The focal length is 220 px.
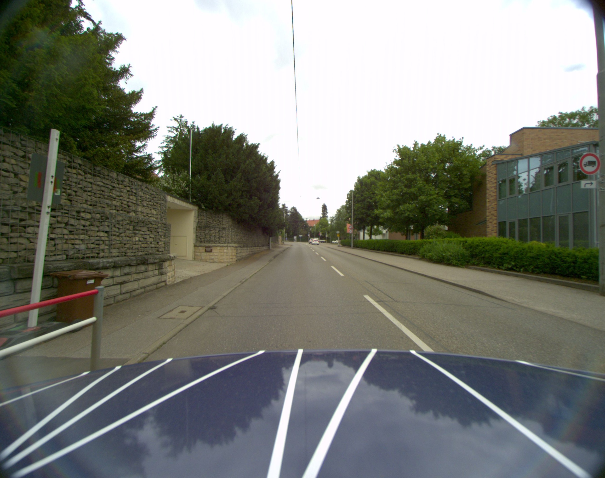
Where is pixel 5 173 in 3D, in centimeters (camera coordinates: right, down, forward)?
(-442, -97, 321)

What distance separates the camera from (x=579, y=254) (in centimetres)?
698

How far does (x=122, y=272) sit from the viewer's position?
16.0ft

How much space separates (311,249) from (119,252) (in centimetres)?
2201

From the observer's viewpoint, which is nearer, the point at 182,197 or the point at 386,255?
the point at 182,197

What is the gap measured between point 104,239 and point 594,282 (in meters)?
13.3

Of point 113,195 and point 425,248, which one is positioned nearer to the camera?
point 113,195

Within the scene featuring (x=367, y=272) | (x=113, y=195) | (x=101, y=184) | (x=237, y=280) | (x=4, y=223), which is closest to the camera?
(x=4, y=223)

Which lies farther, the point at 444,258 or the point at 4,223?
the point at 444,258

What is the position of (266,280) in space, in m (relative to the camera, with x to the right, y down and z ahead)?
(-1.48, 1.68, 8.88)

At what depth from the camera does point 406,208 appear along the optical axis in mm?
19617

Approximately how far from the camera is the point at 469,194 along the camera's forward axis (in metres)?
18.9

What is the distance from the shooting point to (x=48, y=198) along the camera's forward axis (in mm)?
3123

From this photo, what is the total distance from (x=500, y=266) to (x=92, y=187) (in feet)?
46.5

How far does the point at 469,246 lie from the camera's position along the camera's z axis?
11227 mm

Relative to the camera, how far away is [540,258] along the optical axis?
7.97 metres

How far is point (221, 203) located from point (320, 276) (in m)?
7.27

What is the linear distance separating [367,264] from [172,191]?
11541mm

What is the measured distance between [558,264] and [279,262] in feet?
41.9

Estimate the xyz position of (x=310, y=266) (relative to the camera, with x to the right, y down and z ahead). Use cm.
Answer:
(39, 151, 1205)

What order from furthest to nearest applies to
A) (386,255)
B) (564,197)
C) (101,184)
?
1. (386,255)
2. (564,197)
3. (101,184)

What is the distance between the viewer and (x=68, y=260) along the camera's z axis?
3899 millimetres

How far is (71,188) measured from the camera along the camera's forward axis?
13.5 feet
